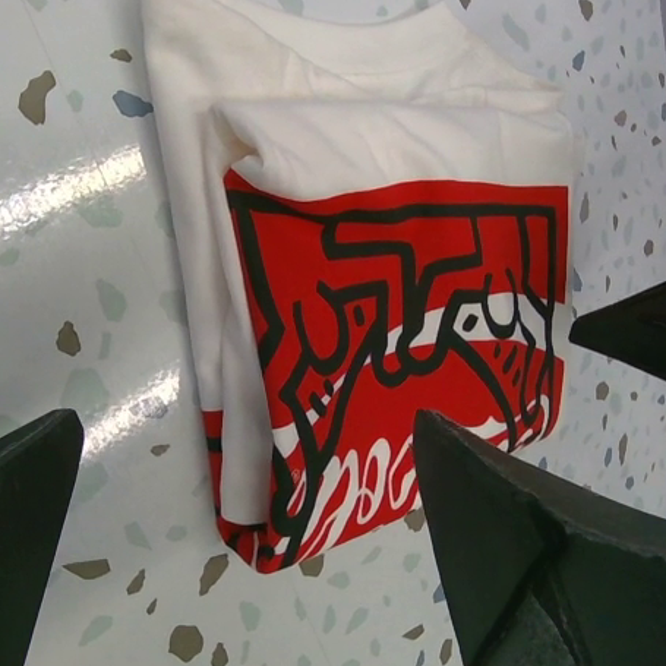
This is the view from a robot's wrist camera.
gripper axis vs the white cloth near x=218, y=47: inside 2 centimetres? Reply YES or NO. NO
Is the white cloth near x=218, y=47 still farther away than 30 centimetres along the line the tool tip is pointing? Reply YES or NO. NO
